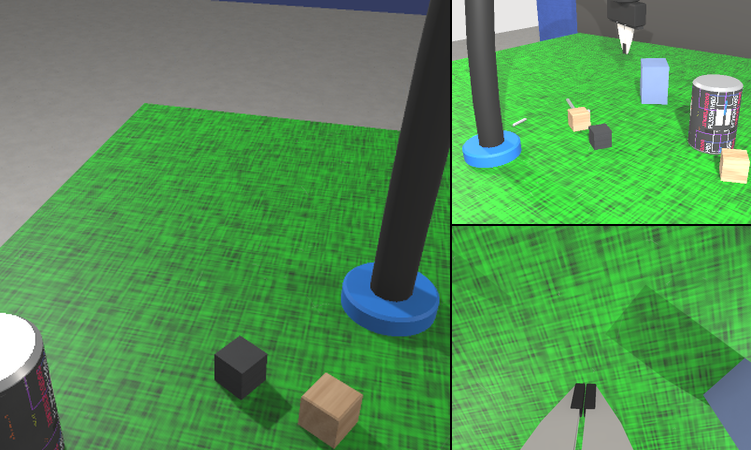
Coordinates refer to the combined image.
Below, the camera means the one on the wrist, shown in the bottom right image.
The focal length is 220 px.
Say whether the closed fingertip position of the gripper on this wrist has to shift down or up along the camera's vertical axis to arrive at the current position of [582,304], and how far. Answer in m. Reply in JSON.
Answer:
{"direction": "up", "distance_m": 0.068}

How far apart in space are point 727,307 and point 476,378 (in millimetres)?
266

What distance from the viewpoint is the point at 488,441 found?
10.49 inches

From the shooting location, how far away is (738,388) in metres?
0.192

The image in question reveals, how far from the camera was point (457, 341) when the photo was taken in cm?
22.5

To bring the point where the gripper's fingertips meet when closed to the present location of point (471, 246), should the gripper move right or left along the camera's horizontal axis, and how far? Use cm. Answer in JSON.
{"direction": "left", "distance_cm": 10.5}

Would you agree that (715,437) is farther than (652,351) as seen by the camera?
Yes

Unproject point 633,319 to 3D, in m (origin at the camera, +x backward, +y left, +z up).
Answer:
(-0.204, -0.031, 0.017)

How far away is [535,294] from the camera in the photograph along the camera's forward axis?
20.3 cm

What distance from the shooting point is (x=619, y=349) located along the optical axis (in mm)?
214

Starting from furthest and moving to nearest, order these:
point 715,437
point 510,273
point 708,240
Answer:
1. point 715,437
2. point 510,273
3. point 708,240

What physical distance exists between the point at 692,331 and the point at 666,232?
9.0 centimetres

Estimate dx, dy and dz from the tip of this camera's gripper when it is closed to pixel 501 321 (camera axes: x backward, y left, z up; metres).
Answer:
(-0.057, 0.088, 0.053)

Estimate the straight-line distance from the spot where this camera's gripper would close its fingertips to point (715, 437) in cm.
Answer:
17.9

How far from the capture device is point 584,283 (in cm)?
19.6

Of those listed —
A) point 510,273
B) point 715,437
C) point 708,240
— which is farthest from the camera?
point 715,437

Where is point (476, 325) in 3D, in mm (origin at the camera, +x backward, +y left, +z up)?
(-217, 126, 12)

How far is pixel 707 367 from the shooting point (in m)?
0.214

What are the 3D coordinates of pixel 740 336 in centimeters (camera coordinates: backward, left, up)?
(-20.2, -13.0, 0.1)

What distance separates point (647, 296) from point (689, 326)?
0.051 meters

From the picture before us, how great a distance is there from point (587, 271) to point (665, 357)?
111 mm

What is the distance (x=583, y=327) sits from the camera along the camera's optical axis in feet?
0.689

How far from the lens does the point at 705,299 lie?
193 mm

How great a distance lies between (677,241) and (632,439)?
21.3 centimetres

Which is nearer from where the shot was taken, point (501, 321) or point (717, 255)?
point (717, 255)

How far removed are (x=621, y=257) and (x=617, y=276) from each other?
16 mm
